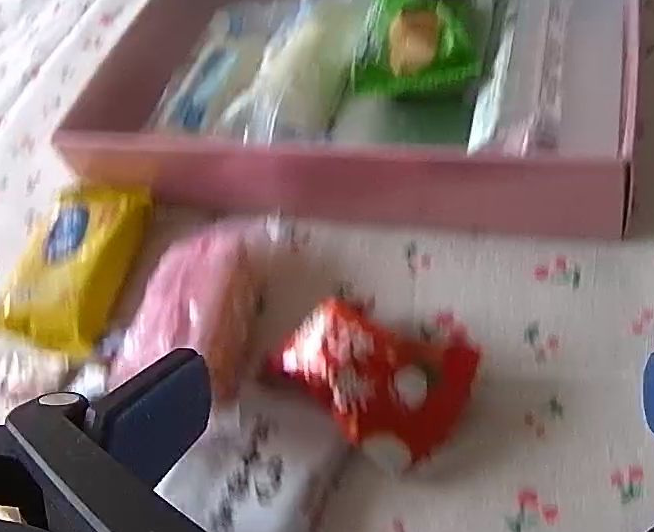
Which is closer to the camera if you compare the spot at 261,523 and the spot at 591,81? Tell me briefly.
The spot at 261,523 is closest.
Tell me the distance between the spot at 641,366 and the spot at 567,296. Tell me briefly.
roughly 3.9 cm
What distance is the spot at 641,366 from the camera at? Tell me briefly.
It's roughly 23.3 cm from the lens.
